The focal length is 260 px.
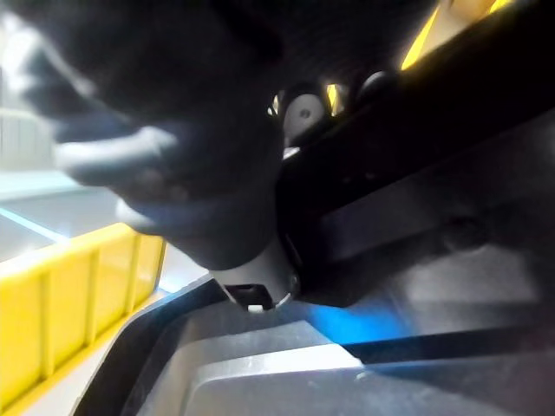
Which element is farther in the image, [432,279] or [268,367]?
[268,367]

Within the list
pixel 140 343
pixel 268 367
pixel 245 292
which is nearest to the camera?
pixel 245 292

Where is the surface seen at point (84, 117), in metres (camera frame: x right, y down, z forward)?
(-0.032, -0.018, 0.046)

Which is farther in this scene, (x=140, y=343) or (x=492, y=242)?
(x=140, y=343)

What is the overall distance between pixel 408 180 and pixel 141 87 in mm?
63

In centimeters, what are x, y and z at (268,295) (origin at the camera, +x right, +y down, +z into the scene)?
(0.0, 2.6, 8.9)

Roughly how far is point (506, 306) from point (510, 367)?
1.6 centimetres

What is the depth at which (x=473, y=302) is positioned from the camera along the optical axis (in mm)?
71

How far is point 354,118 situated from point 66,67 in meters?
0.062

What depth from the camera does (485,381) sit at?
70 mm

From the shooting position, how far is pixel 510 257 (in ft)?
0.198

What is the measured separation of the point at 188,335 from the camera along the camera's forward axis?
146 millimetres

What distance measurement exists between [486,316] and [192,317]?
127 millimetres

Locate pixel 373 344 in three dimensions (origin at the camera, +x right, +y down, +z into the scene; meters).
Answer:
(0.036, 0.044, 0.090)

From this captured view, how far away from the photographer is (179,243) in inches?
2.64

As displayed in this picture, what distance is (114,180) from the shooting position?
5.0cm

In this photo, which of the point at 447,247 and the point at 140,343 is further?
the point at 140,343

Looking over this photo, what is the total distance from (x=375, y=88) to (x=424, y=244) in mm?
43

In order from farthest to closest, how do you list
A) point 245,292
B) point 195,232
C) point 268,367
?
point 268,367 > point 245,292 > point 195,232

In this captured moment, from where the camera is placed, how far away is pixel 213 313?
134mm

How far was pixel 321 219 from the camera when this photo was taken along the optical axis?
8.0 cm

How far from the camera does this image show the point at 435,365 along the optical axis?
78mm

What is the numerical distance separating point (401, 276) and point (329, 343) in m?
0.045
